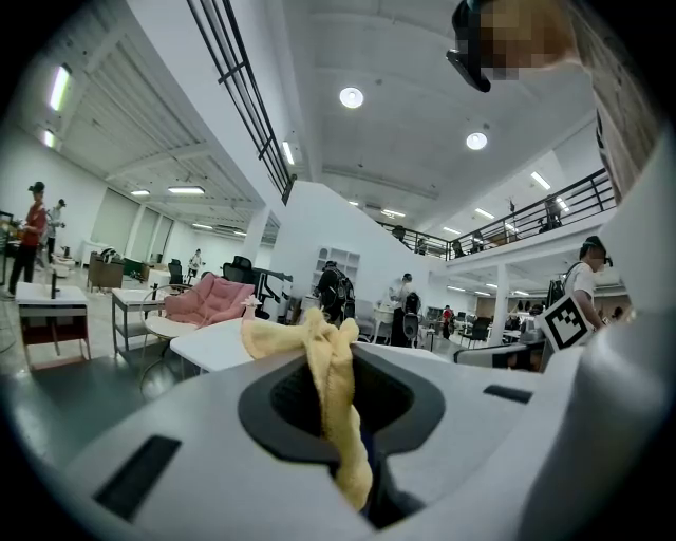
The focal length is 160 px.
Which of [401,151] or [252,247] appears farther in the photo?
[401,151]

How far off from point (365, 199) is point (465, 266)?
613.7 centimetres

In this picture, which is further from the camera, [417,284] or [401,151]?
[401,151]

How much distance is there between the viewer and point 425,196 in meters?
7.09

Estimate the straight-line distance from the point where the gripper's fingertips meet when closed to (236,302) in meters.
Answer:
1.74

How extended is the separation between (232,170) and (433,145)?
6.33m

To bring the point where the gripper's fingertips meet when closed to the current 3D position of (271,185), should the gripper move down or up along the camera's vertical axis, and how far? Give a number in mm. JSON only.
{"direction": "up", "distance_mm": 1734}

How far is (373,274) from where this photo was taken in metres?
3.76

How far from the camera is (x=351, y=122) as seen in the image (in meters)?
4.32

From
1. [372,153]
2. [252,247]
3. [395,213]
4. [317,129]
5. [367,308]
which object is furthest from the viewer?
[395,213]

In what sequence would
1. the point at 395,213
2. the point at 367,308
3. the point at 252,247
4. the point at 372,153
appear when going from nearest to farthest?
the point at 252,247 < the point at 367,308 < the point at 372,153 < the point at 395,213

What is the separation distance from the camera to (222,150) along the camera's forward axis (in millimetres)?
1479

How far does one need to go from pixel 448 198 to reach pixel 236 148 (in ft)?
28.30

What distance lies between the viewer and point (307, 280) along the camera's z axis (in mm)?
3556

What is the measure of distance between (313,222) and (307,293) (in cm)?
173.6

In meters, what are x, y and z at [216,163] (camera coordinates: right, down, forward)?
(-2.006, -1.771, 2.029)

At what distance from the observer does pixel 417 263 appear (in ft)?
13.54

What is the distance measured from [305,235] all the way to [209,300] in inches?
105.20

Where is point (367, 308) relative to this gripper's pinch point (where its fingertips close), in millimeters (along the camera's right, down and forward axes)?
(744, 887, 3493)

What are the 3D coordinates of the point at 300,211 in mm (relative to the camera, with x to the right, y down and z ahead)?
(-879, -1439, 3917)

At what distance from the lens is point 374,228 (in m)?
3.97

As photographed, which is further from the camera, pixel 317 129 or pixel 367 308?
pixel 317 129

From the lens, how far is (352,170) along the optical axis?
266.19 inches

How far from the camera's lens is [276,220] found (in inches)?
147.76

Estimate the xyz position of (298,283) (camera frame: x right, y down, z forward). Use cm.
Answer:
(-82.4, 36.2, 354.3)

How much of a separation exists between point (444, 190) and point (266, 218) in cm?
788.4

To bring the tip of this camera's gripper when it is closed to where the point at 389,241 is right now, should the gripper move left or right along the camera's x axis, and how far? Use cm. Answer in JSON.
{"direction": "right", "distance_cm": 140.8}
